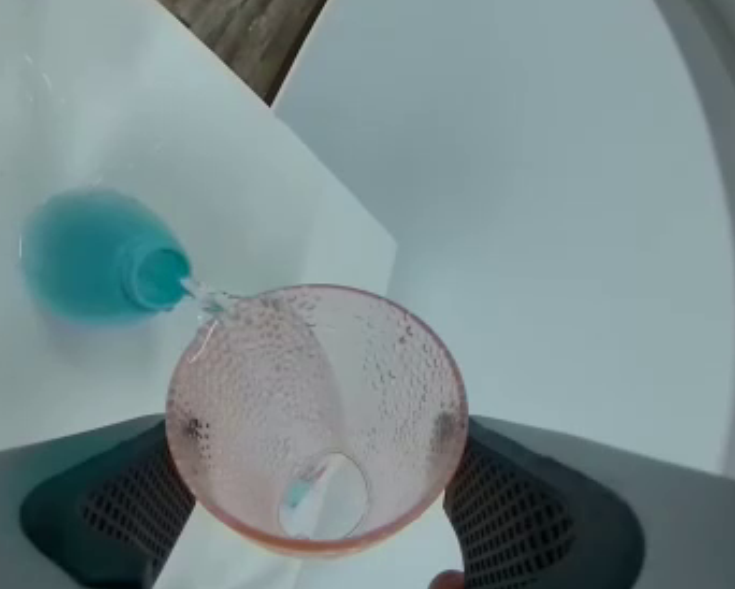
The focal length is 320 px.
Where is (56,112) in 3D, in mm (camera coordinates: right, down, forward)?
(-205, -119, 136)

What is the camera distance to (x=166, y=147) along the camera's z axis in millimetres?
212

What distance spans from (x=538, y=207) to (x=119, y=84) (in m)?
0.63

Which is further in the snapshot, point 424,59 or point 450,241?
point 424,59

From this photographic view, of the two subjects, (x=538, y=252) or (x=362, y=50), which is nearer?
(x=538, y=252)

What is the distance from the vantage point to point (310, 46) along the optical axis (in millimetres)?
1133

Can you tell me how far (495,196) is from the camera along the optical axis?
597 millimetres

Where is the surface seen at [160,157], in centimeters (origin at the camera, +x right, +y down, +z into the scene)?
(-16.3, -10.7, 20.9)

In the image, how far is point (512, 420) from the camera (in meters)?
0.47

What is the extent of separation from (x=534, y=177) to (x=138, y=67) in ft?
2.10

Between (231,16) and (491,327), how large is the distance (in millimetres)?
1396

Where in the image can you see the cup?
[314,413]

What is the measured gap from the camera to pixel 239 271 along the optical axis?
29.9cm

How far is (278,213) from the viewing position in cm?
33.0

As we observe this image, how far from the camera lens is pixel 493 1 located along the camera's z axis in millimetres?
766

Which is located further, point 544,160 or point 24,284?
point 544,160

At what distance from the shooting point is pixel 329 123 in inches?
35.12

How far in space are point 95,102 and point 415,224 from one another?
0.58m
